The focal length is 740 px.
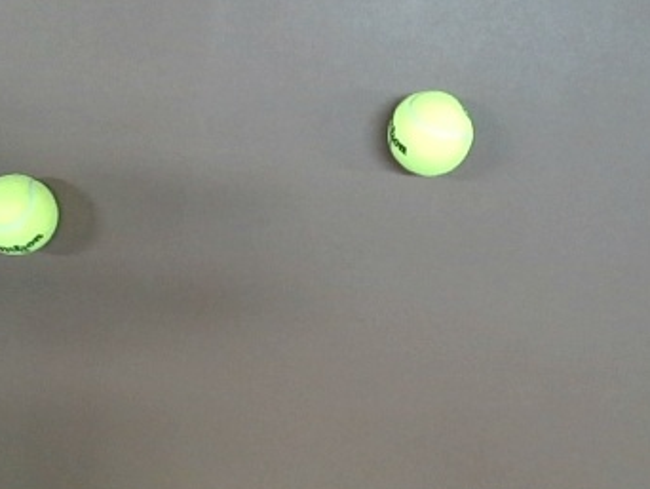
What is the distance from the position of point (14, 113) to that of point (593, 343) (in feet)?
1.83

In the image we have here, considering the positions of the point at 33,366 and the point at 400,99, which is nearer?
the point at 400,99

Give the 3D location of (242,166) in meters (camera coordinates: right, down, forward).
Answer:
(-0.073, -0.068, 0.641)

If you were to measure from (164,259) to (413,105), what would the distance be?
0.26 metres

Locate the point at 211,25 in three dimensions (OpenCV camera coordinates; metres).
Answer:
(-0.095, -0.183, 0.613)

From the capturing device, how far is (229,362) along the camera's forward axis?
26.92 inches

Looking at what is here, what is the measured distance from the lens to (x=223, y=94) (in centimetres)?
62.6

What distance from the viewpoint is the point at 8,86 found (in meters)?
0.62

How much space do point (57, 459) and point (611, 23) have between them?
641mm

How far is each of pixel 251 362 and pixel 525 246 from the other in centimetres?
27.0

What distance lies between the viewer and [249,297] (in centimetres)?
66.9

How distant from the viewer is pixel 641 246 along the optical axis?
2.169 ft

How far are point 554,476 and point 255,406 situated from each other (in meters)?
0.29

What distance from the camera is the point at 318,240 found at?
65.8cm

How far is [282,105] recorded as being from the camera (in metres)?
0.63

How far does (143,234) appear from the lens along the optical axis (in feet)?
2.15

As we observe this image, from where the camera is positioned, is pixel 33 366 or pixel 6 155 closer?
pixel 6 155

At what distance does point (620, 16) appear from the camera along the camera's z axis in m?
0.61

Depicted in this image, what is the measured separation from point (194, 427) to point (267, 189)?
24.0cm

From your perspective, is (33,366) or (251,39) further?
(33,366)

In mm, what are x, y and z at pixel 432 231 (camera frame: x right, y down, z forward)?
(94, -12, 657)
